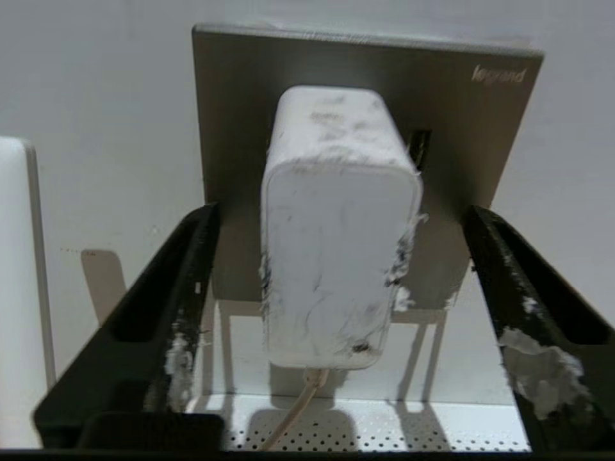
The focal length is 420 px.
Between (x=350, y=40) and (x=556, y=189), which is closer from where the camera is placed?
(x=350, y=40)

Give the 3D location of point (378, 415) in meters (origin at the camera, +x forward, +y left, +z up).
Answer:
(0.198, -0.034, -0.089)

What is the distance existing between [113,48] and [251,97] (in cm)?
4.3

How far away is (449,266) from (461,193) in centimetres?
2.7

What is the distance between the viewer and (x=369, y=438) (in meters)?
0.190

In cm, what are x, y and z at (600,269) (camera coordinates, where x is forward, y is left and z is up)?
(14.8, -10.6, -1.4)

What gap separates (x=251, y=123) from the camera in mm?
110

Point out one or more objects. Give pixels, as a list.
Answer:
- adapter (339, 225)

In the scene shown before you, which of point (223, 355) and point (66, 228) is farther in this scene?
point (223, 355)

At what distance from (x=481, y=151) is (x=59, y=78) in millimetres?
121

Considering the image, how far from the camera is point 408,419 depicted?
0.198m

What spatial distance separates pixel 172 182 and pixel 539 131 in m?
0.113

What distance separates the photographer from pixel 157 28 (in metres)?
0.111

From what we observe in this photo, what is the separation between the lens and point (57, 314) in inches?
6.48

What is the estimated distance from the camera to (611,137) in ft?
0.402

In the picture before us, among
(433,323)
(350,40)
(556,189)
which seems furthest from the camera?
(433,323)

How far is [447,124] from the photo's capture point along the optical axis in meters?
0.110

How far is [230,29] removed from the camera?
10.0 cm
